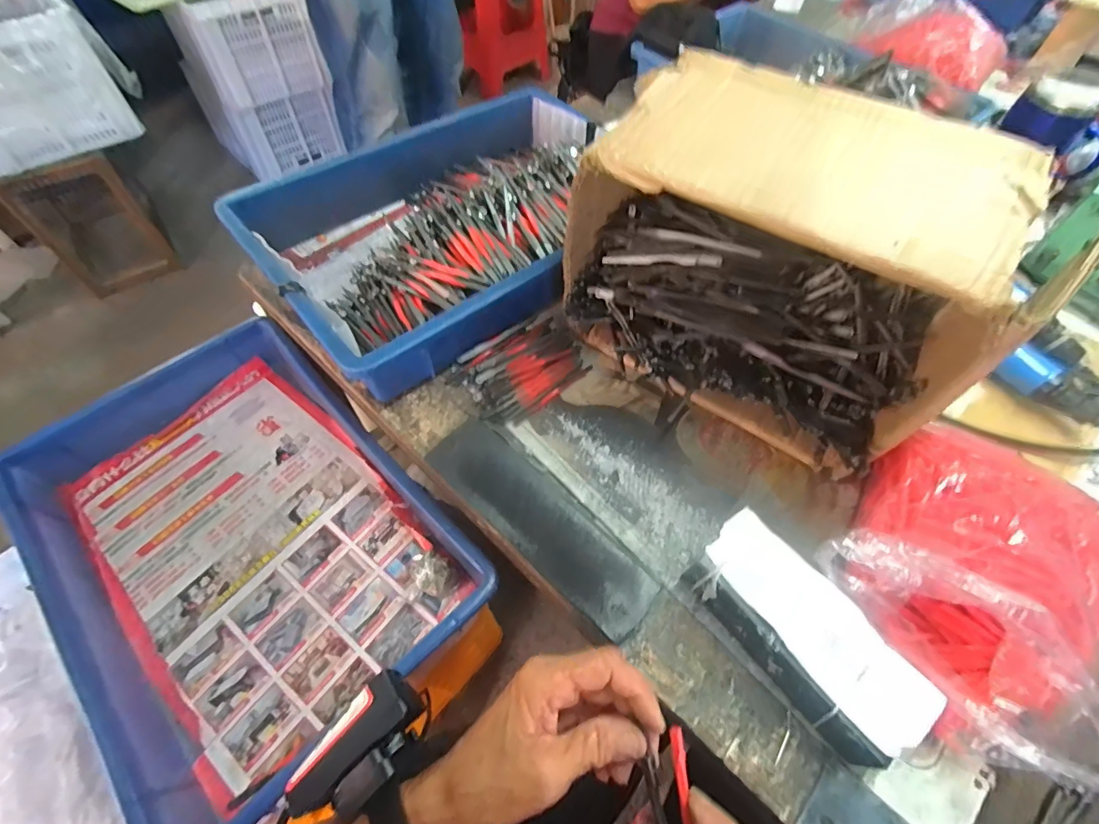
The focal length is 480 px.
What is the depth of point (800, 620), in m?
0.309
